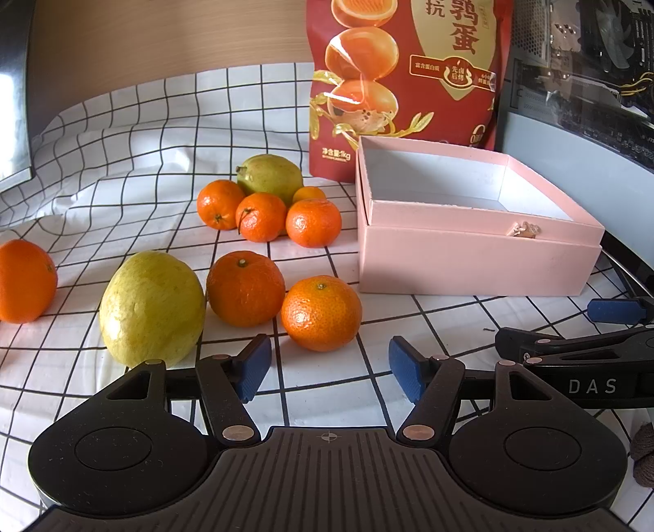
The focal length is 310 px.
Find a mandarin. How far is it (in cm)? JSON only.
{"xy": [246, 289], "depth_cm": 16.5}
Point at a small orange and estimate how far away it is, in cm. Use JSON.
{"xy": [321, 309], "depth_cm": 15.2}
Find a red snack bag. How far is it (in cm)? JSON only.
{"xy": [416, 69], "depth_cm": 28.8}
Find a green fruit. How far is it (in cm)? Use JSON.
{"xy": [153, 305], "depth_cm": 12.9}
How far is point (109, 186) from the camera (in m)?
0.308
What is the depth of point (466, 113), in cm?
31.2
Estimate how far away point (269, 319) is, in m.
0.180
